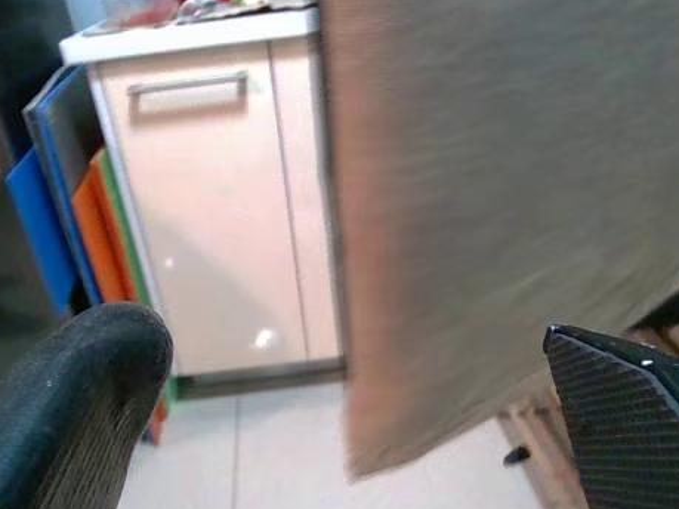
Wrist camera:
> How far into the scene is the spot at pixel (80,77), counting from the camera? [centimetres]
97.4 centimetres.
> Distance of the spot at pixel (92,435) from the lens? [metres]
0.072 metres.
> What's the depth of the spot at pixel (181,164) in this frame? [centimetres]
99.6 centimetres.
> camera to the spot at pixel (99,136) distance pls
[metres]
1.024 metres.
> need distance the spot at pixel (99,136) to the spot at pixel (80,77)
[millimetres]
101 millimetres.
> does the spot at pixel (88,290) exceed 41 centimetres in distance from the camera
Yes.
